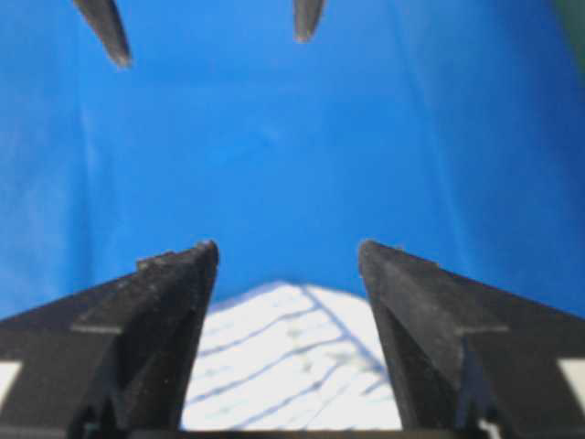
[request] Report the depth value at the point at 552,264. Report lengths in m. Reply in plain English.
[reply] The camera is 0.444 m from the point at 552,264.
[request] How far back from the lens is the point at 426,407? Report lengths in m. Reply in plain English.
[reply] Its depth is about 0.122 m.
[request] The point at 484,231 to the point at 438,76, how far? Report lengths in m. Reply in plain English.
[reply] Straight line: 0.143 m.
